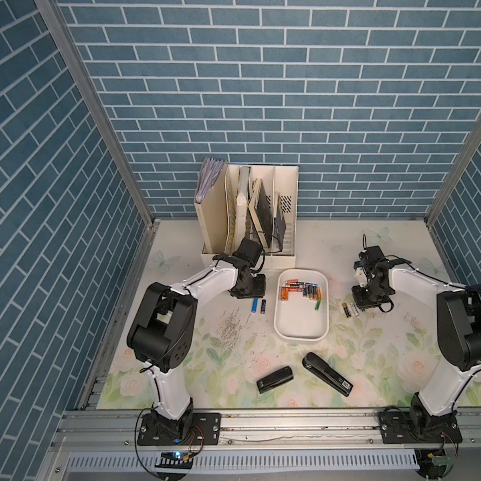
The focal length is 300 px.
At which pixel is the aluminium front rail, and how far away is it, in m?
(72, 431), 0.763 m
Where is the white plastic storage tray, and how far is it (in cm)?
(303, 322), 94.6 cm
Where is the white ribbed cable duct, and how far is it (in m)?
(142, 460), 0.715 m
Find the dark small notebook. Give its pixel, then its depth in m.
(280, 224), 1.169 m
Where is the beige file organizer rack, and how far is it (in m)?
(257, 204), 0.974 m
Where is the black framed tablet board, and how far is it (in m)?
(259, 199), 0.995 m
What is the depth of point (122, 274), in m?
1.08
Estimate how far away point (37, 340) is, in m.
0.69
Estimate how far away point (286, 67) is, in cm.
82.5
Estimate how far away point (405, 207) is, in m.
1.24
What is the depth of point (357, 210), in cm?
124.0
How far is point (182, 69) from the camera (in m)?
0.83
